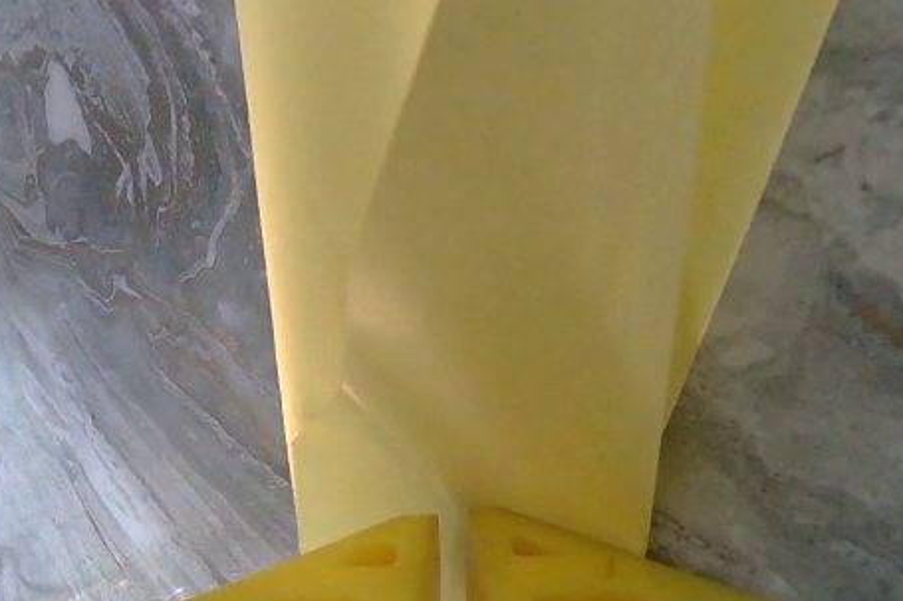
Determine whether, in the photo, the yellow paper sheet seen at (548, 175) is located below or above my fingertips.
above
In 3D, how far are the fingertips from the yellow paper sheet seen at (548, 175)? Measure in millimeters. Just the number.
48
